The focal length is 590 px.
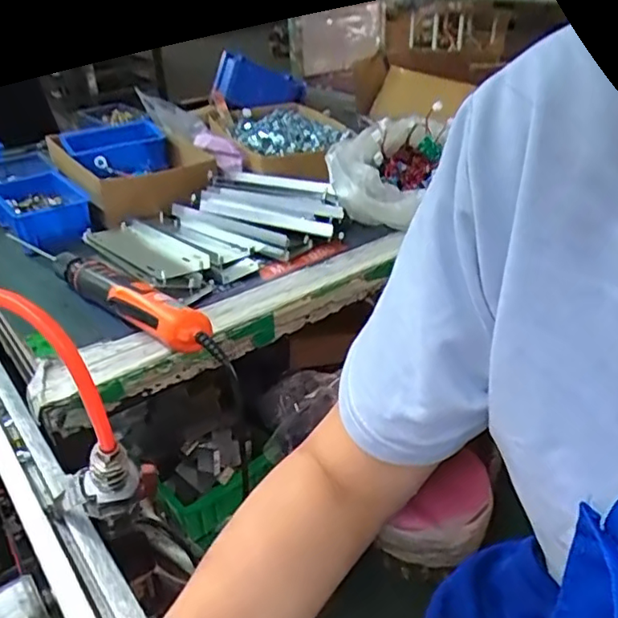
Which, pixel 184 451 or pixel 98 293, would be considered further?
pixel 184 451

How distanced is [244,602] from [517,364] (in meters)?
0.176

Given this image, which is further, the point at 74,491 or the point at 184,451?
the point at 184,451

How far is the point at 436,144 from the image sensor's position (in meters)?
0.911

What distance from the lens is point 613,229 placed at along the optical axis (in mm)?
201

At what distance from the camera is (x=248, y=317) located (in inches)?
24.29

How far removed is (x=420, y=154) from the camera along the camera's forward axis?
36.15 inches

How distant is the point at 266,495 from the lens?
34.1 cm

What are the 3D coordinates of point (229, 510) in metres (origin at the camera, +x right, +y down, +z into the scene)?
(-0.116, 0.292, 0.853)

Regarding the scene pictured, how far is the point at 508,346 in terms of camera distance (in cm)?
23.0

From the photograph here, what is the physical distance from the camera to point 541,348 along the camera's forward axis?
0.223 meters

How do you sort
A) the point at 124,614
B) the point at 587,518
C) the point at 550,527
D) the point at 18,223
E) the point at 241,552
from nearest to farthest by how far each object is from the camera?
the point at 587,518 < the point at 550,527 < the point at 241,552 < the point at 124,614 < the point at 18,223

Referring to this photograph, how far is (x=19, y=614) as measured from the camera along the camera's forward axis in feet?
1.284

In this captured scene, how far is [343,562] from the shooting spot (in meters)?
0.345

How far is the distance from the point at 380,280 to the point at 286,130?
369 mm

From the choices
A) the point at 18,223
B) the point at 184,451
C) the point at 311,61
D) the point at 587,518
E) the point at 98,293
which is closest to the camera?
the point at 587,518

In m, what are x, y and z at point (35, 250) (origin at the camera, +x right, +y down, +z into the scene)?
(-0.340, -0.072, 0.731)

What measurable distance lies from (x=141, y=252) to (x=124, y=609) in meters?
0.414

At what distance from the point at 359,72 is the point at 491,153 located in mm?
1290

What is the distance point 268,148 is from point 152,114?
27.3 centimetres

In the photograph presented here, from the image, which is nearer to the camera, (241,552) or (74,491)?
(241,552)

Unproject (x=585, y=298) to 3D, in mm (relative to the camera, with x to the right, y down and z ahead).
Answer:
(100, -4, 212)

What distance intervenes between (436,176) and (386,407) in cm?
11.8
